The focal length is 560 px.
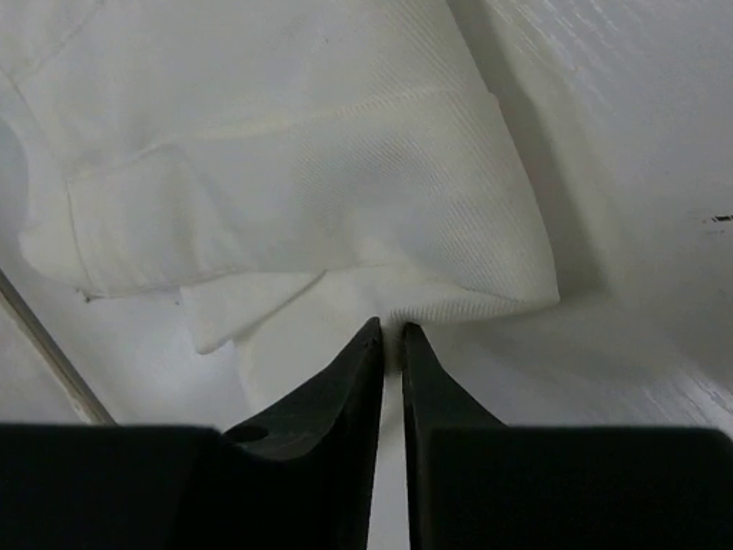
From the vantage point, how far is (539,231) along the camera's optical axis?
0.399ft

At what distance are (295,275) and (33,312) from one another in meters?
0.27

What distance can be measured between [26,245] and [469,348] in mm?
199

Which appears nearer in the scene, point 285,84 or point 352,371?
point 352,371

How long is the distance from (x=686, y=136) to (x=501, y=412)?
0.291 ft

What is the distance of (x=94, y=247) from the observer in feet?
0.75

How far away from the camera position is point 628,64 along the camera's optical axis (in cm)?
9.9

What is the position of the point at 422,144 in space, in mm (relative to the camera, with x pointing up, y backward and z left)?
(29, -125, -13)

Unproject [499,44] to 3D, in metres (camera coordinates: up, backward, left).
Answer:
(0.048, -0.113, -0.028)

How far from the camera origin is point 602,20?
3.90 inches

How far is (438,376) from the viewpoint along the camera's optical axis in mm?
102

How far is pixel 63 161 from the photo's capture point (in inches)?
9.17

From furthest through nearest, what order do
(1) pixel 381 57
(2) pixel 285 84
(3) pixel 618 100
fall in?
1. (2) pixel 285 84
2. (1) pixel 381 57
3. (3) pixel 618 100

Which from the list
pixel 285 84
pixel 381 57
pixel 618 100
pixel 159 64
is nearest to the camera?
pixel 618 100

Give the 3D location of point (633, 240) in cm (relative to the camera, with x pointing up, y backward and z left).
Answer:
(0.7, -11.2, -5.6)

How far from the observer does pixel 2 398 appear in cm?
49.0

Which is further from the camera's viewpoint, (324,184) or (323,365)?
(323,365)

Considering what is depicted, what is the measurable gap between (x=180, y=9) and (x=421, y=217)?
0.317 ft

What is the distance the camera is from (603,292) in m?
0.12

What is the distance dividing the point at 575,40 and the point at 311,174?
7.4 centimetres

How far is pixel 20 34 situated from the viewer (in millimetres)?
225

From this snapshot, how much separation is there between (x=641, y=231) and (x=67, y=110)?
8.28 inches
